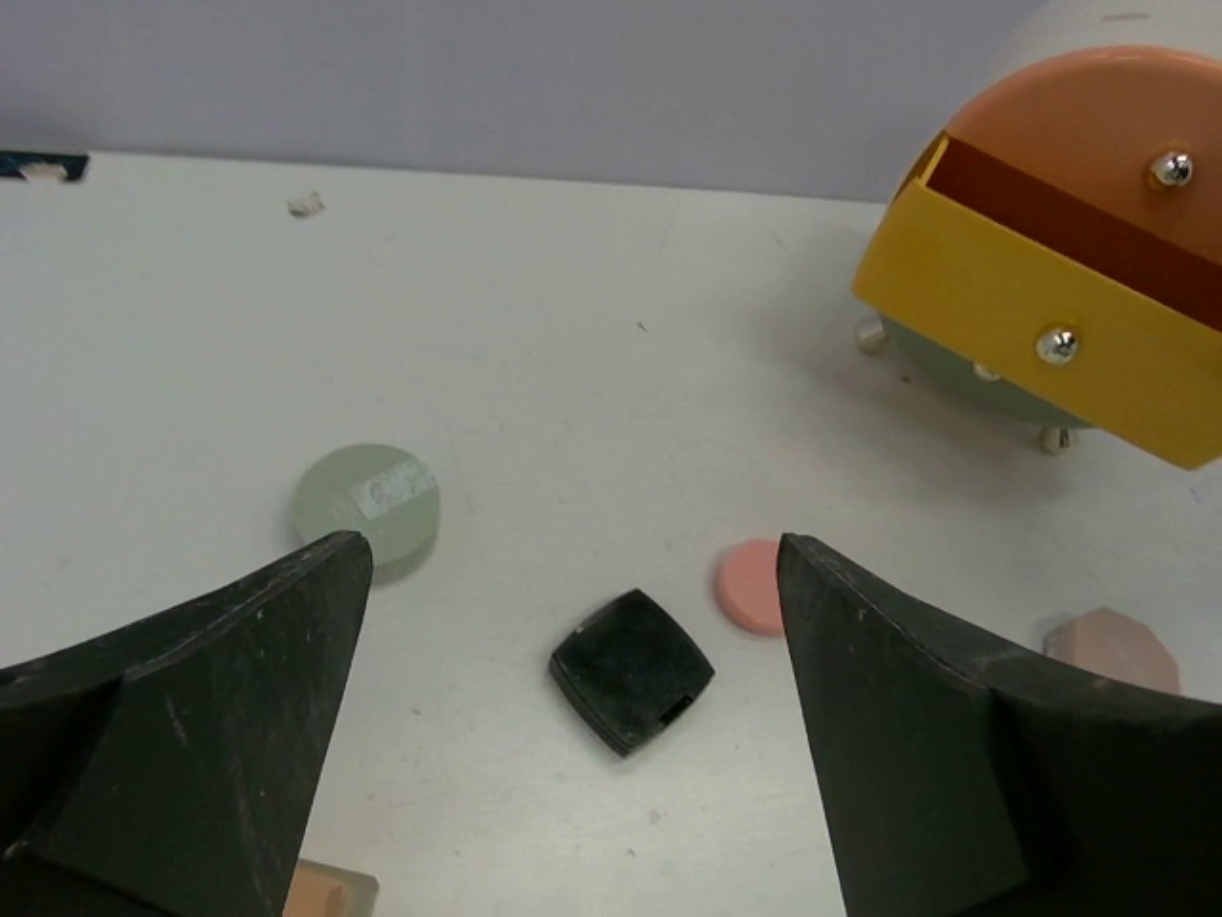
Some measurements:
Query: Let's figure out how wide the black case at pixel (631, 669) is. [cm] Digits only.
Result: 6.7
